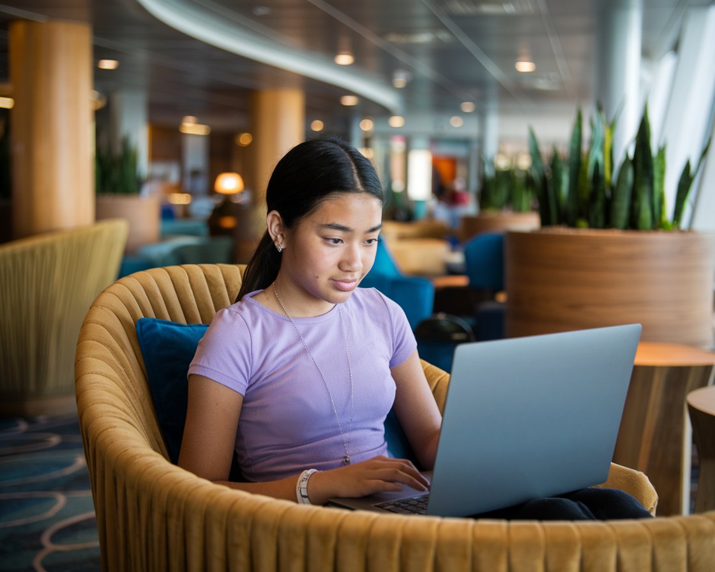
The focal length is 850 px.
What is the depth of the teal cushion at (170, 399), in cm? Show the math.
Endpoints: (205, 324), (174, 464)
Real span ≈ 27.3 cm
Apparent span = √((205 − 174)² + (464 − 324)²) = 143 px
Depth = focal length × real span ÷ apparent span = 850 × 27.3 ÷ 143 = 162.3 cm
